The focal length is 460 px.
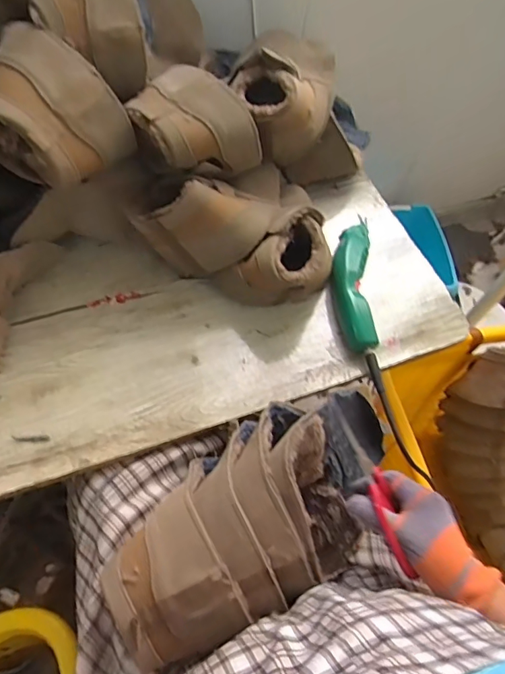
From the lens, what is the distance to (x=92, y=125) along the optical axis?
1.598ft

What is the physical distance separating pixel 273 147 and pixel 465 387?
57.7cm

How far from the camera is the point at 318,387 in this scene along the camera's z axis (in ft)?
1.945

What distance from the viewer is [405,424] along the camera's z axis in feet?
2.343

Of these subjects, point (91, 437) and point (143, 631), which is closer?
point (143, 631)

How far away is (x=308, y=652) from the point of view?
0.287 m

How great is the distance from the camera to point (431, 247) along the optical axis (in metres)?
1.198

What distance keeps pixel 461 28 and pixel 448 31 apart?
55 millimetres

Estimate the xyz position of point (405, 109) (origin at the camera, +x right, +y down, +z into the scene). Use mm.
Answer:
(440, -652, 1320)

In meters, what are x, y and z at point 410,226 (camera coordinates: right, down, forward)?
(0.435, -0.305, 1.263)

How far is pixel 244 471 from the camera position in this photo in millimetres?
435

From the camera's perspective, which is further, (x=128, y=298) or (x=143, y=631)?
(x=128, y=298)

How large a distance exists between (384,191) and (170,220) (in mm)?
1150

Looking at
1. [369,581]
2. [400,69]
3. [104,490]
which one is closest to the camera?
[369,581]

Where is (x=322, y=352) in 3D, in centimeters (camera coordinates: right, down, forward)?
(9.4, 2.0, 61.6)

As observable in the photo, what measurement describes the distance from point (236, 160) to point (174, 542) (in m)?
0.442

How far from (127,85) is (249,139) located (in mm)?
156

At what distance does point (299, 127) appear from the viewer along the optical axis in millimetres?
617

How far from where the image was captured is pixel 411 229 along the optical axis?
1.265 meters

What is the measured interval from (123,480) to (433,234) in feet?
3.336

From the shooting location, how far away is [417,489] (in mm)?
446

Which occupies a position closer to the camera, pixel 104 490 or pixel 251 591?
pixel 251 591

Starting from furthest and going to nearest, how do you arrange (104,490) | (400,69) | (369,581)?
(400,69) > (104,490) > (369,581)
